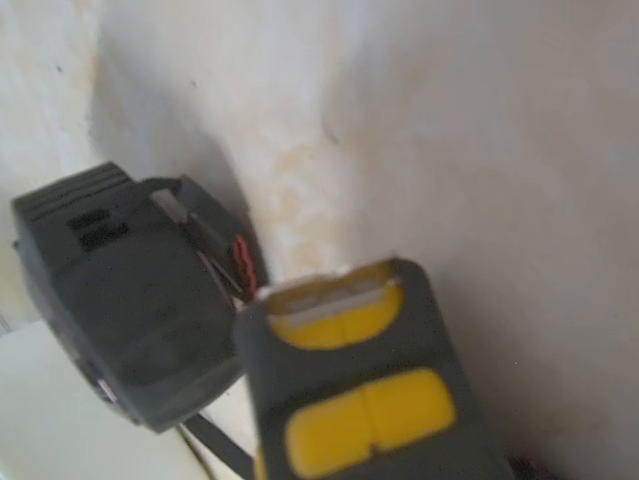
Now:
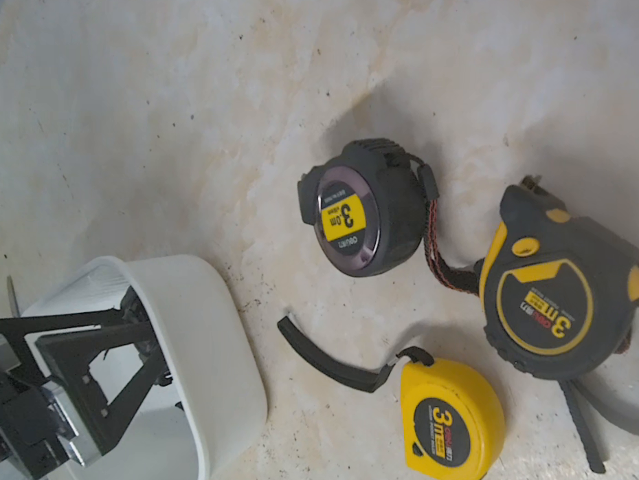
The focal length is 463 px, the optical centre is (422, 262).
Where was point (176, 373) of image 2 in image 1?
out of view
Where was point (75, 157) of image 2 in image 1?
out of view
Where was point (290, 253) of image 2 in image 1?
hidden
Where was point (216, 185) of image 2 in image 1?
hidden
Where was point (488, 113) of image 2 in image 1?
[272, 64]
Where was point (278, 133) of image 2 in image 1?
[53, 144]
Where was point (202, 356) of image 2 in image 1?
[77, 468]
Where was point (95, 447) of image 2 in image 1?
moved
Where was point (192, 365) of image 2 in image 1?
out of view
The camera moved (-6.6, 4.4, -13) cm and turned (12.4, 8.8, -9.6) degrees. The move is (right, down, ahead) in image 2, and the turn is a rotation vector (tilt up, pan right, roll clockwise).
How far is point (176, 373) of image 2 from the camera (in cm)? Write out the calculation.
Match in image 1: out of view, so can't triangulate
Depth by eye ≈ 28.0 cm
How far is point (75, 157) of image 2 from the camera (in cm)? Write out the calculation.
Match in image 1: out of view, so can't triangulate
Depth by eye ≈ 42.0 cm
